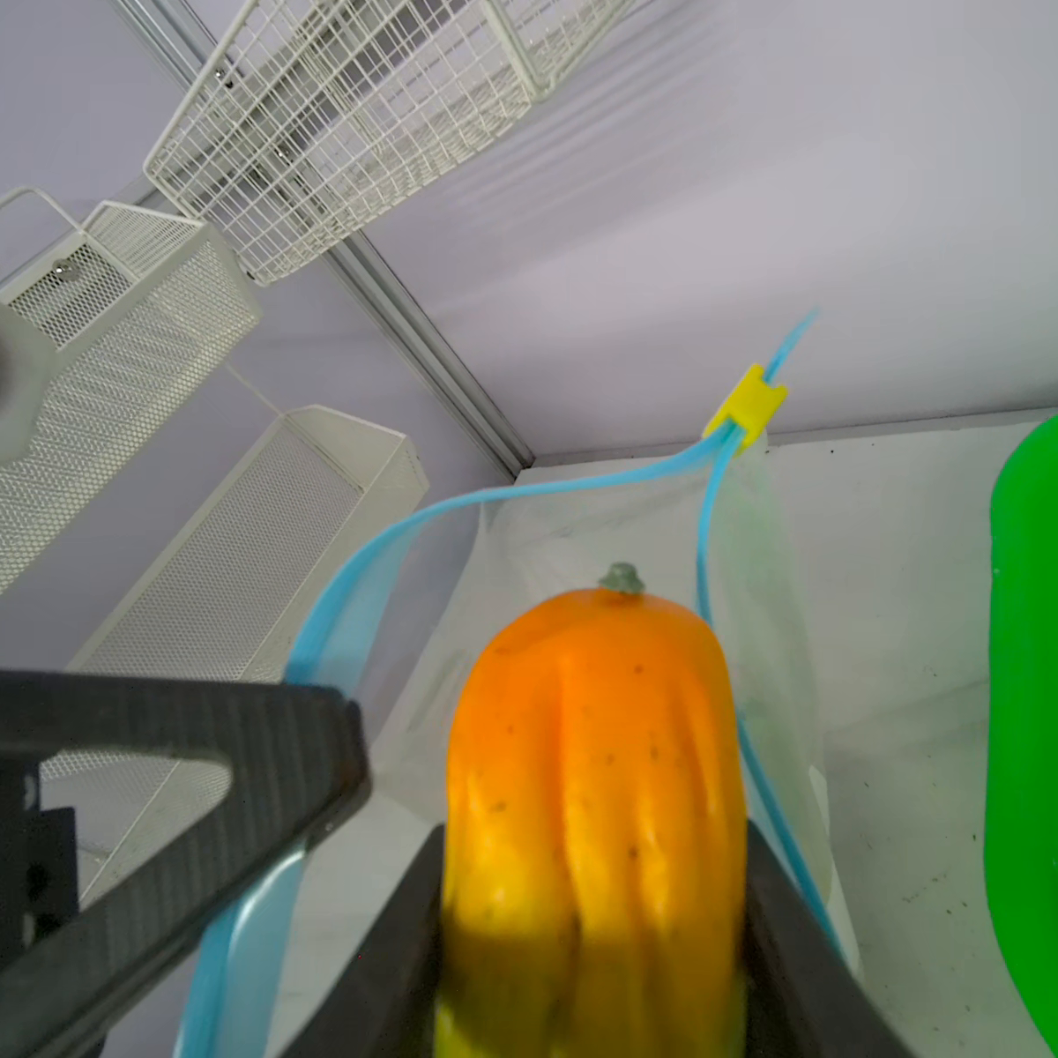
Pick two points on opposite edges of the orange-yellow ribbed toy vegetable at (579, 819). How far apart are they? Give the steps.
True size ≈ 3.7 cm
Edge pixels: (447, 818), (746, 822)
Size in the image = √((746 - 447)² + (822 - 818)²) = 299 px
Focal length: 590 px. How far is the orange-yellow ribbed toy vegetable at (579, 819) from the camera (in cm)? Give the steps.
Distance = focal length × true size / size in the image = 590 × 3.7 / 299 = 7.3 cm
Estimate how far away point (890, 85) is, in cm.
31.4
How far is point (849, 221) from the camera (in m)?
0.38
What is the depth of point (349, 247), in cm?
57.2
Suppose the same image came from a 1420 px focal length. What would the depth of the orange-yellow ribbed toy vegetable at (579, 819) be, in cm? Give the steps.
Distance = focal length × true size / size in the image = 1420 × 3.7 / 299 = 17.6 cm
